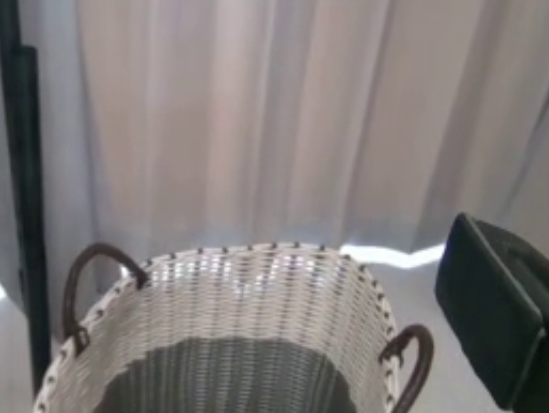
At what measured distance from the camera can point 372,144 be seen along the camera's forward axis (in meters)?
1.573

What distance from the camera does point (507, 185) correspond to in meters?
1.705

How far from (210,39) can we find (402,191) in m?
0.604

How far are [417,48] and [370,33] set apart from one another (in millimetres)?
114

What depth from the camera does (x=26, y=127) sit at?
625mm

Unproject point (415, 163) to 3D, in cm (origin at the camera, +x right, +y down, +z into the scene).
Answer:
(30.2, -9.3, 163.9)

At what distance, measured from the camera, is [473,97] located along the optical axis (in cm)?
159.7

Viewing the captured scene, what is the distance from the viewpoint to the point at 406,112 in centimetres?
155.7

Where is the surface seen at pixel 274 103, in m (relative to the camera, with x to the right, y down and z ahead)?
(-0.007, -0.206, 1.439)

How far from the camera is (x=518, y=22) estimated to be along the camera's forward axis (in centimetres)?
153.2

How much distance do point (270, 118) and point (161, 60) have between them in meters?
0.266

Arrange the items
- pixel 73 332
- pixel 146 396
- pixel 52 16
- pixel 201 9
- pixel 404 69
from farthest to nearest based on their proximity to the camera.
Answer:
pixel 404 69
pixel 201 9
pixel 146 396
pixel 73 332
pixel 52 16

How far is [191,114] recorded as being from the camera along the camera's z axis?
1.389 m

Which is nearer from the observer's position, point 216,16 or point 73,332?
point 73,332

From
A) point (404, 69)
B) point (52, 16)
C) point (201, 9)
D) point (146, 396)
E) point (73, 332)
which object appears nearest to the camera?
point (52, 16)

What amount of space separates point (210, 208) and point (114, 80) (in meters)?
0.369

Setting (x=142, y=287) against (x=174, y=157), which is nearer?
(x=142, y=287)

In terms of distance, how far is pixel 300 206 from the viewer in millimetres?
1597

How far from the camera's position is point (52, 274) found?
0.722m

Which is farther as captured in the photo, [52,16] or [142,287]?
[142,287]

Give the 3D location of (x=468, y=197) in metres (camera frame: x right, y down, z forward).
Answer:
(0.440, -0.017, 1.737)

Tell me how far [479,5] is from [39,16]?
107.6cm

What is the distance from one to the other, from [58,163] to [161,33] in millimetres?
653
